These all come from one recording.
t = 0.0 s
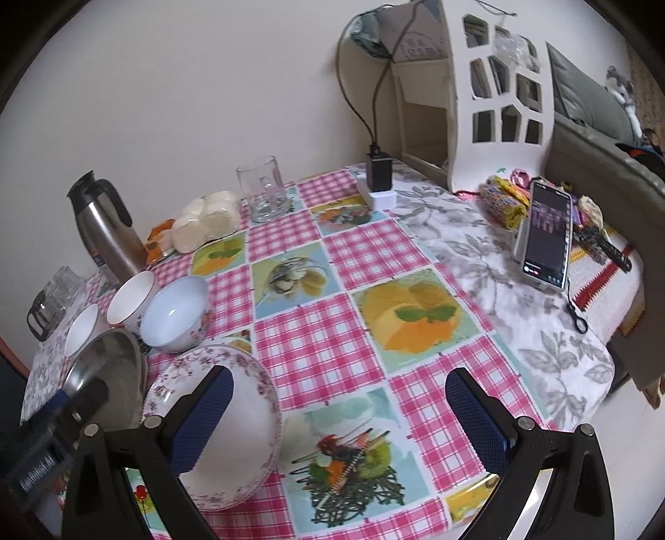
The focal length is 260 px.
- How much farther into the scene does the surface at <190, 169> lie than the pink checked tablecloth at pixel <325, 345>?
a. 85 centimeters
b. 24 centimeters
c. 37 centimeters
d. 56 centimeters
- b.
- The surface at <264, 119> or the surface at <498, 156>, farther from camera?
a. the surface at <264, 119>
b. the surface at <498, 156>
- a.
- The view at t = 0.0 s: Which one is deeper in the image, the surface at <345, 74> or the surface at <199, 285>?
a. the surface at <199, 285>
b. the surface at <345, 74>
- b.
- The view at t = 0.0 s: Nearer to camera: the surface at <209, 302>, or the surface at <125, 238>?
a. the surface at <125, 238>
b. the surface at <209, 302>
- b.
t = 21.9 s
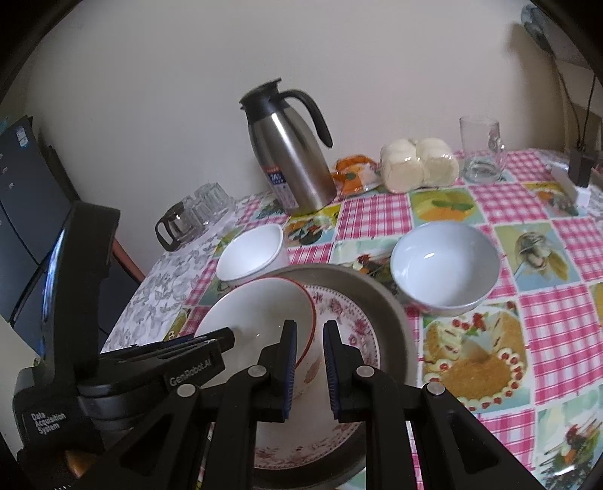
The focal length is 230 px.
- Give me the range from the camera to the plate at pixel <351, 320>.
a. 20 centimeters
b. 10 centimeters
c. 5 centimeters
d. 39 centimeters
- a.
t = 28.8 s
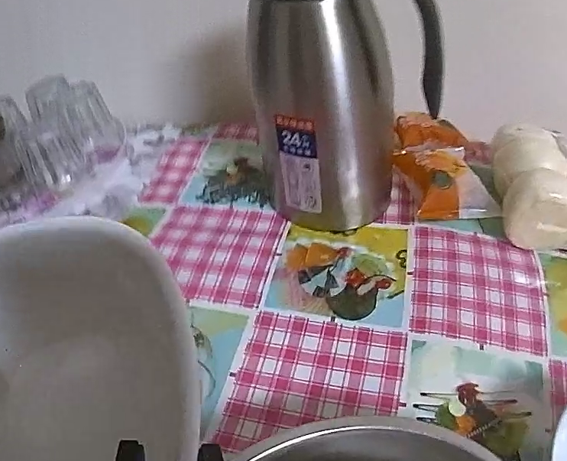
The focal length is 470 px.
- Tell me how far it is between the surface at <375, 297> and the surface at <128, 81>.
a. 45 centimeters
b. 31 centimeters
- a.
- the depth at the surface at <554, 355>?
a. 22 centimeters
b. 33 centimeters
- b.
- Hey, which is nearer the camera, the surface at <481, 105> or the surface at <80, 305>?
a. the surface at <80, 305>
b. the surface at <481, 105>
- a.
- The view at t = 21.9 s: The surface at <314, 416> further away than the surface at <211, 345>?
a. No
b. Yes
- b.
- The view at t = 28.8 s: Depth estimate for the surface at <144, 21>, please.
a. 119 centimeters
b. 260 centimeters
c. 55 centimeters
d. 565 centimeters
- c.
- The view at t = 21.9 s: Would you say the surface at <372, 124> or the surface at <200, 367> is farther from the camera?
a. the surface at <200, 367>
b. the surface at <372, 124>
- b.
